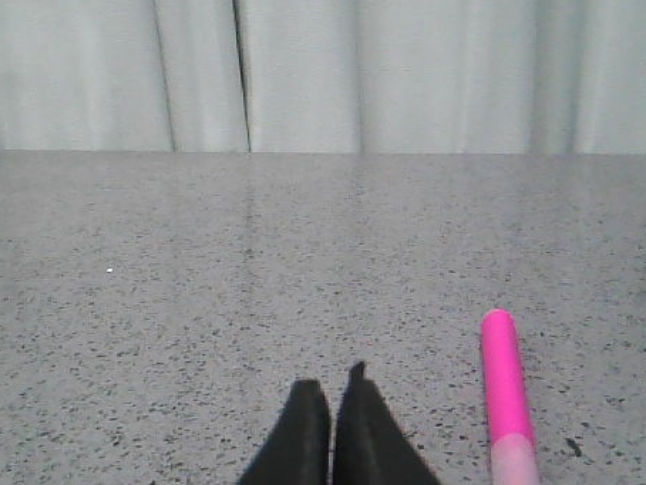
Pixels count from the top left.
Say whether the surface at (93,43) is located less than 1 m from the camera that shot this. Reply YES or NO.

YES

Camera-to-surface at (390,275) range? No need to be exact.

0.40 m, roughly.

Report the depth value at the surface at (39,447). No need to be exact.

It's 0.27 m away.

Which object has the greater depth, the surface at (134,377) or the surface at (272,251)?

The surface at (272,251) is farther.

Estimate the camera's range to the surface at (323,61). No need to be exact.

Close to 0.63 m.

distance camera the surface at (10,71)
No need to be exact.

Somewhere near 0.65 m.

